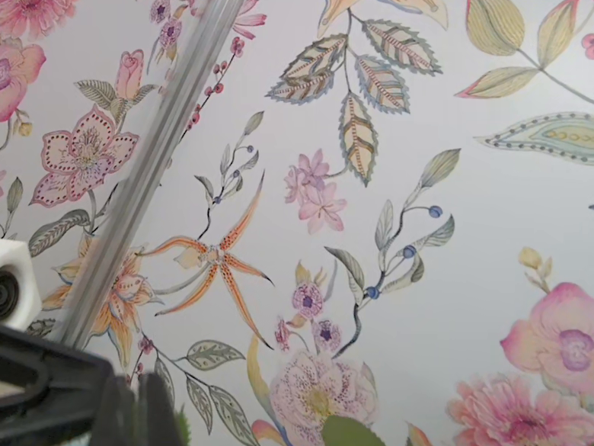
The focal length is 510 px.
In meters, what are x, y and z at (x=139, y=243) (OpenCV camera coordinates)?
(-0.243, 0.033, 0.784)

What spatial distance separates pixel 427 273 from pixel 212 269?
267mm

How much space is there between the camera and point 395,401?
62.3cm

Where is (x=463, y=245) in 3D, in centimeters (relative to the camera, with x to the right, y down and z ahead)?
(15.4, 1.4, 60.2)

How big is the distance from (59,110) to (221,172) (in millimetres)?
243

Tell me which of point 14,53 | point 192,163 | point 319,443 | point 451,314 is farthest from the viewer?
point 192,163

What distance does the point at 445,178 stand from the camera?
2.002 feet

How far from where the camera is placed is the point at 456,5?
0.610 metres

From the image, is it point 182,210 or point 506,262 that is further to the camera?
point 182,210

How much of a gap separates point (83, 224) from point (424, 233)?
17.71 inches

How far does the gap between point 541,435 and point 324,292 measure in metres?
0.212

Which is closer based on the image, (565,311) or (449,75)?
(565,311)

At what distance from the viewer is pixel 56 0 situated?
1.690 ft

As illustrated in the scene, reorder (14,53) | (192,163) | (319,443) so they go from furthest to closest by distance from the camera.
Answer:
(192,163) > (319,443) > (14,53)

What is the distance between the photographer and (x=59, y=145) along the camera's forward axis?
2.029 ft

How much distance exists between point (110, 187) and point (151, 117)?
4.64 inches

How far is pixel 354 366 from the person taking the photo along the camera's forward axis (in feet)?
2.104

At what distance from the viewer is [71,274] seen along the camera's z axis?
0.753 m

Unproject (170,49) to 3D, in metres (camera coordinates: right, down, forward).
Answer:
(-0.177, -0.230, 0.697)

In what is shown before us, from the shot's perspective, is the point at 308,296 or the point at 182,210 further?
the point at 182,210

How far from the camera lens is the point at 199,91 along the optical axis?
0.752 m

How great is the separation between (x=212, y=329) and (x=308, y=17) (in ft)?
1.342

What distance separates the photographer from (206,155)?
740mm
